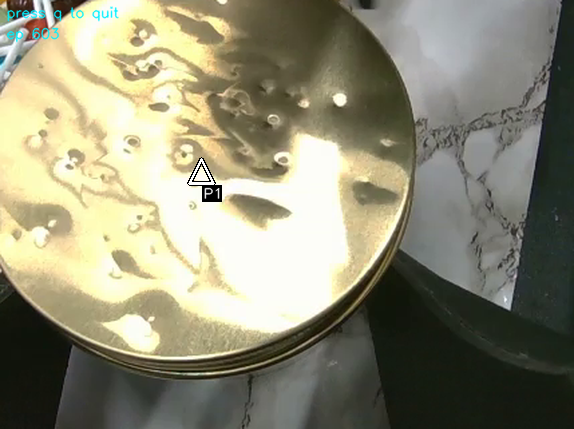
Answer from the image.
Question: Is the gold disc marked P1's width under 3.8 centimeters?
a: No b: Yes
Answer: a

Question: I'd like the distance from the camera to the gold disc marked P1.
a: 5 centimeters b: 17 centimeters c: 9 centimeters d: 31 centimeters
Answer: c

